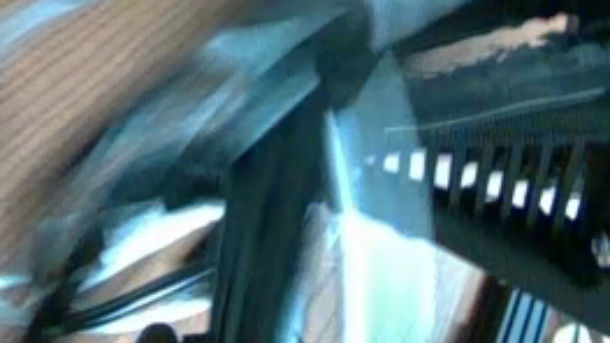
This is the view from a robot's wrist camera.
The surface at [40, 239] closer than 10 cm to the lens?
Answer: no
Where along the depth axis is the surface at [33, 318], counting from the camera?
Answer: 25.2 cm
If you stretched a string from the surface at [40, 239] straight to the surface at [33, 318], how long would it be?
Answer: 2.6 cm
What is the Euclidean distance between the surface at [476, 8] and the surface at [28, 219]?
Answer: 17.1 cm
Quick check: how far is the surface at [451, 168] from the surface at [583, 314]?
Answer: 3.7 cm
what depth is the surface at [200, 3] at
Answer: 33.8 cm
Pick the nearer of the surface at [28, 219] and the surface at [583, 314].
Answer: the surface at [583, 314]
